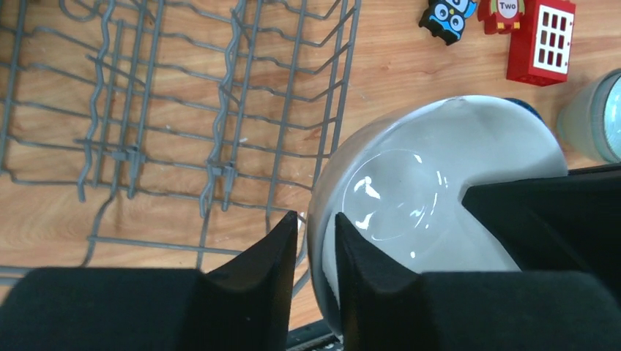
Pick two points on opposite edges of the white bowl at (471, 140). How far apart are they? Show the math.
Real size ≈ 10.7 cm
Edge pixels: (309, 243), (562, 152)
Size in the image = √((562 − 309)² + (243 − 152)²) = 269 px
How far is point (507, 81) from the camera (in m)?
0.404
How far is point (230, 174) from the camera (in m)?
0.309
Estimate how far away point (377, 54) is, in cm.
35.1
